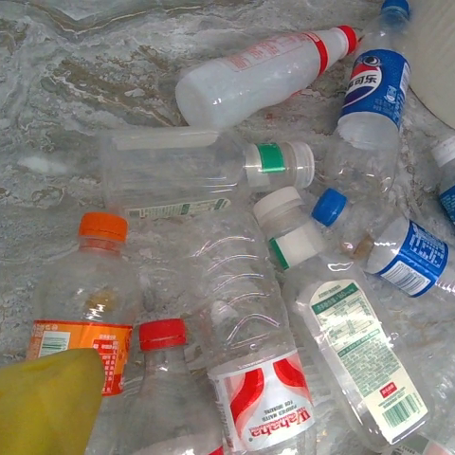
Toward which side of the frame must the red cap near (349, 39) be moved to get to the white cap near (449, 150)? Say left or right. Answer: Right.
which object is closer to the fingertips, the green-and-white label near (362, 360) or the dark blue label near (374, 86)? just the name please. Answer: The green-and-white label.
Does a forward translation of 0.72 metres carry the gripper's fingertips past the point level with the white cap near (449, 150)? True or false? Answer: True.
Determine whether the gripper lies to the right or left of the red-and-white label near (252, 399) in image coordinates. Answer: Right.
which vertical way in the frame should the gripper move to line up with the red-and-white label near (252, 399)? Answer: Down.
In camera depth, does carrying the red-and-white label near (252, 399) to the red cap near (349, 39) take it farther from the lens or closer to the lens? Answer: Farther.
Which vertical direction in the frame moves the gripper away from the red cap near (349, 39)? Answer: Down.
